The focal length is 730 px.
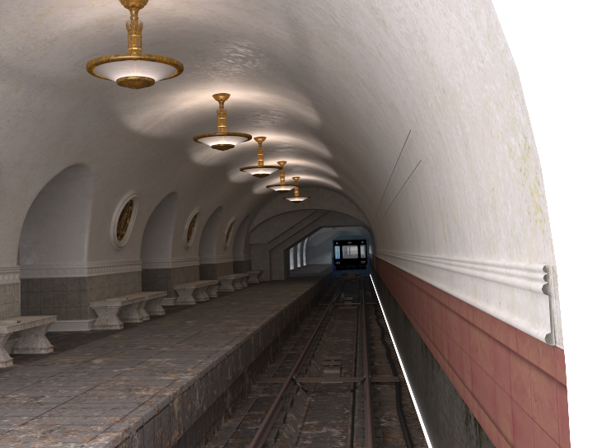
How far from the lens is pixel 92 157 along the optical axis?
11.9m

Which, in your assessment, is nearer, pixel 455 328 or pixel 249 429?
pixel 455 328

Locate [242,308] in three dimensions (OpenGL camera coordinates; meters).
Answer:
(-1.33, -1.99, -17.24)

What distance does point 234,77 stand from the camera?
11093mm

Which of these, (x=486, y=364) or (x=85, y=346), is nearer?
(x=486, y=364)

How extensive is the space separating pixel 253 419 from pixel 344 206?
70.6 ft

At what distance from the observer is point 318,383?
1360 centimetres

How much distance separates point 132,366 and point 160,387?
1517 mm

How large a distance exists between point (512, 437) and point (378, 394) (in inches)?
343

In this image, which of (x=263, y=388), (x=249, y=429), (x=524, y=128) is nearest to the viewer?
(x=524, y=128)

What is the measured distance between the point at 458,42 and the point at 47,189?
35.8 ft

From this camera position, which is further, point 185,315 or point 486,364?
point 185,315

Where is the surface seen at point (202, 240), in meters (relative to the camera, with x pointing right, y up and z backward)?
(-3.33, -0.58, -25.13)

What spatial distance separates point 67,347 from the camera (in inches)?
418

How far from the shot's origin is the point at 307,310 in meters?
26.1

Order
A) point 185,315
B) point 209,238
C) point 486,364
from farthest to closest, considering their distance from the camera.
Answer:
point 209,238, point 185,315, point 486,364

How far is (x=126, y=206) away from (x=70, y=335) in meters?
3.73

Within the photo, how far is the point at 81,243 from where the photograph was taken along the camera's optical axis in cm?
1317

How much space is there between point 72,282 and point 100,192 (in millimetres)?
1721

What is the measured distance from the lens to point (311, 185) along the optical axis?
30484 mm

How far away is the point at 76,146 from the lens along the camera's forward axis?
11109 mm

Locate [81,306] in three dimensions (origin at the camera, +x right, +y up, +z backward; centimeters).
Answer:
(-394, -151, -1313)

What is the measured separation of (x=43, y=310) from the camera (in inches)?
519
